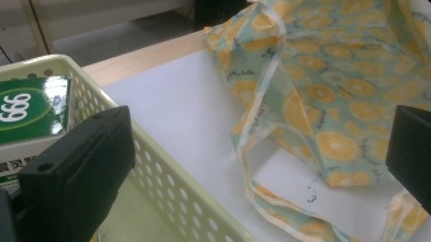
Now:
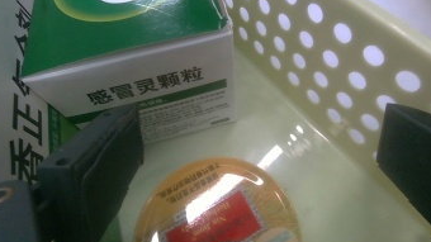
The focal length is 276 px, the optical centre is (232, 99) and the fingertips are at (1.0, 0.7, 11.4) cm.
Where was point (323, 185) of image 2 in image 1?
[134, 228]
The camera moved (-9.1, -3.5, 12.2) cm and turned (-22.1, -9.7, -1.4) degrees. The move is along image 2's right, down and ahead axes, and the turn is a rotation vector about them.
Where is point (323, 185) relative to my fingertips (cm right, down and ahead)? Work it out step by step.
Same point in image 1: (134, 228)
Lens distortion: small
Without the rotation = (134, 228) rotated by (22.1, 9.7, 1.4) degrees = (189, 109)
Disparity in x = 189 - 323 = -134 px
Pixels from centre = 189 - 232 = -43 px
Depth = (focal length × move right - pixels from centre × move ahead) / disparity = (276 × (-9.1) - (-43) × 12.2) / (-134) = (-2511.6 - (-524.6)) / (-134) = -1987 / (-134) = 14.8 cm
Right of the camera = (x - centre x) × depth / focal length = (323 - 232) × 14.8 / 276 = 4.9 cm
Down from the camera = (y - centre y) × depth / focal length = (185 - 99) × 14.8 / 276 = 4.6 cm
From the fingertips = (right, down, depth) - fingertips = (4.9, 4.6, 14.8) - (1.0, 0.7, 11.4) = (3.9, 3.9, 3.4) cm
Between the fingers? no
